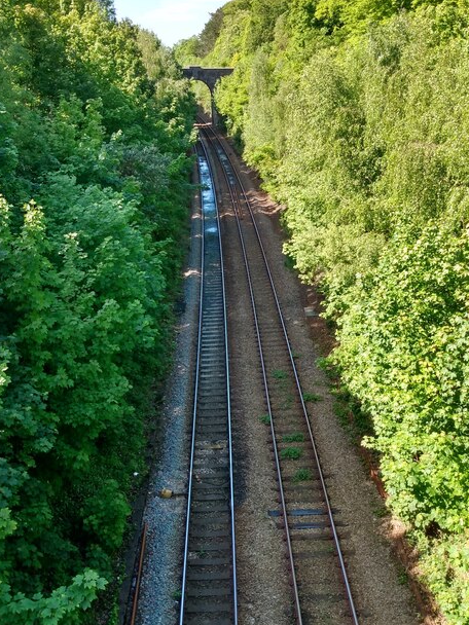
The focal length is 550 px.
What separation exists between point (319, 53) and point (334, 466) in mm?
16228

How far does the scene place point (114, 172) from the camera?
20060 mm

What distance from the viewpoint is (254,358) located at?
20.2 m

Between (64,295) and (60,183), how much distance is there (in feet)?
18.8

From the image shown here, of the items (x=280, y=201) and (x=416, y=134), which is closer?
(x=416, y=134)

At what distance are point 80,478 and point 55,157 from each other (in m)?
10.2

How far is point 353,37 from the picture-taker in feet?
99.5

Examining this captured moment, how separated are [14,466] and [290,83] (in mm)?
29755

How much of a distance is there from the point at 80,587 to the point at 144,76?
135ft

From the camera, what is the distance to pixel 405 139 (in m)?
15.1

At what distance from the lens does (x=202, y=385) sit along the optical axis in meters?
18.8

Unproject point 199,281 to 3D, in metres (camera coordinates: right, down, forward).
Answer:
(-1.76, -1.56, 27.21)

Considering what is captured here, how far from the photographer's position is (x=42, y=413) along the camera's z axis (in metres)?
9.73

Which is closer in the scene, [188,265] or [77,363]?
[77,363]

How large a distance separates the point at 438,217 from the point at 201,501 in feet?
30.7

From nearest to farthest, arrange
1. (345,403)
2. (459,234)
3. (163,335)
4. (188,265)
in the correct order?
(459,234) → (345,403) → (163,335) → (188,265)

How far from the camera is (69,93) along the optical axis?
989 inches

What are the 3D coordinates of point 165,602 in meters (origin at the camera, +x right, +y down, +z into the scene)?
(-1.45, 6.02, 11.70)

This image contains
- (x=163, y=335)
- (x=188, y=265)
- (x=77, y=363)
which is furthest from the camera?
(x=188, y=265)

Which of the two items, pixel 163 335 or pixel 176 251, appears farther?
pixel 176 251

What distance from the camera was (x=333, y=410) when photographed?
17.2 metres

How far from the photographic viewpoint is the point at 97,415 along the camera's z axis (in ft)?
36.7

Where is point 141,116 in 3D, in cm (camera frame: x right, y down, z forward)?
(-590, -1242, 3427)
